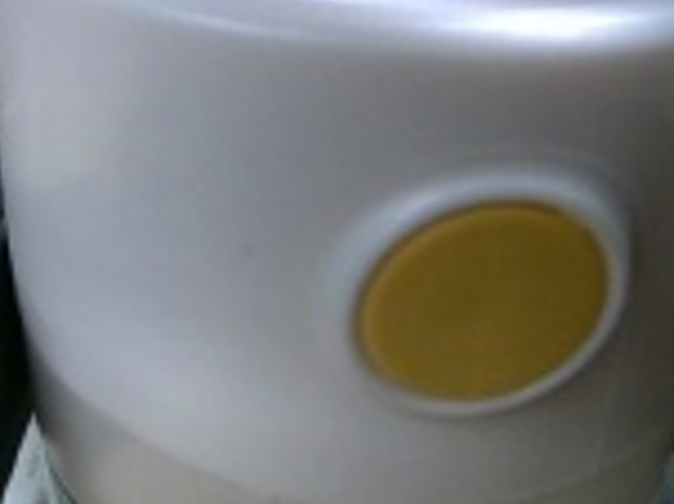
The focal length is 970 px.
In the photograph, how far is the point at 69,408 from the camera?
62 millimetres

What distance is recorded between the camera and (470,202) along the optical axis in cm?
4.6

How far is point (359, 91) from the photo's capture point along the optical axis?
42 millimetres

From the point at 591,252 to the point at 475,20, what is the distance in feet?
0.046

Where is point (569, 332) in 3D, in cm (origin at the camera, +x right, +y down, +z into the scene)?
(1.2, 0.4, 5.3)

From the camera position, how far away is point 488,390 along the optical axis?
0.175 feet

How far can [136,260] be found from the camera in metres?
0.051

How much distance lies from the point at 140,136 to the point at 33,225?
14mm

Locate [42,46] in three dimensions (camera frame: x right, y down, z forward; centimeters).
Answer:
(-1.5, -1.0, 4.6)

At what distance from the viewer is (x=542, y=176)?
4.6cm

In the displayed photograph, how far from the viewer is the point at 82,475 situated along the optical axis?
0.065 metres

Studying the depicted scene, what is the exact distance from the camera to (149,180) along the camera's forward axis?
1.85 inches

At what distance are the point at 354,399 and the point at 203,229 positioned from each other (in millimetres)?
12

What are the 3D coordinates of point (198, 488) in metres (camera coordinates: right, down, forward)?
(-0.008, 0.014, 0.059)

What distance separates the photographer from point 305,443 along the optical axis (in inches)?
2.15
